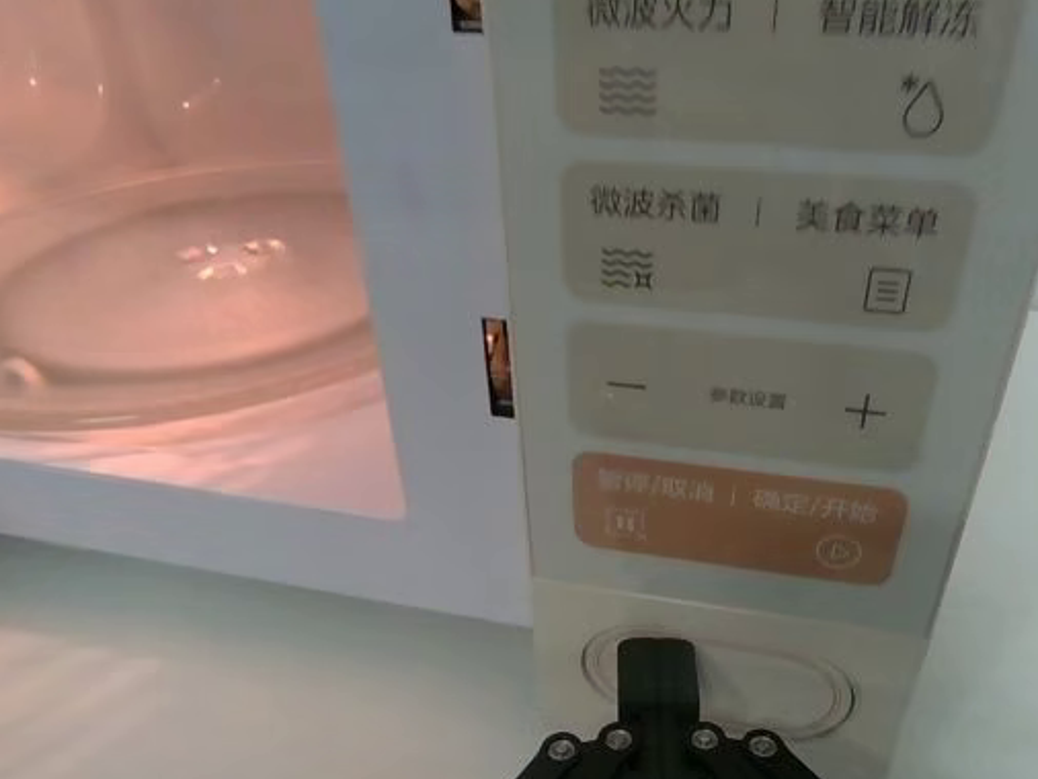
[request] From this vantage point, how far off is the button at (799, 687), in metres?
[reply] 0.166 metres.
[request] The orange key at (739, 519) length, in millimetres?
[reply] 59 millimetres.
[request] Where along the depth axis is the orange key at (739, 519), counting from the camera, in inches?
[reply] 5.8 inches.
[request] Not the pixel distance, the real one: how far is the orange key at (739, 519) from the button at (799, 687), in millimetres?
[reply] 46 millimetres.
